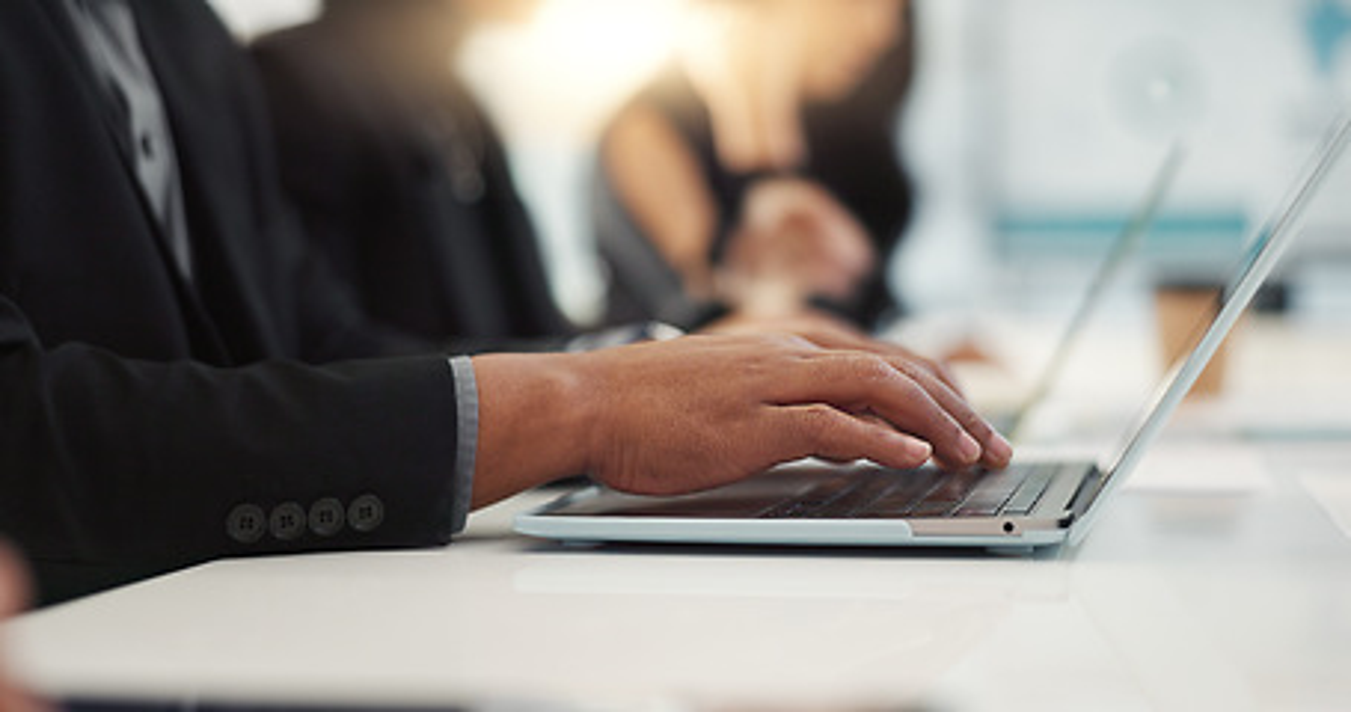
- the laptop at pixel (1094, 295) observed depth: 4.4 feet
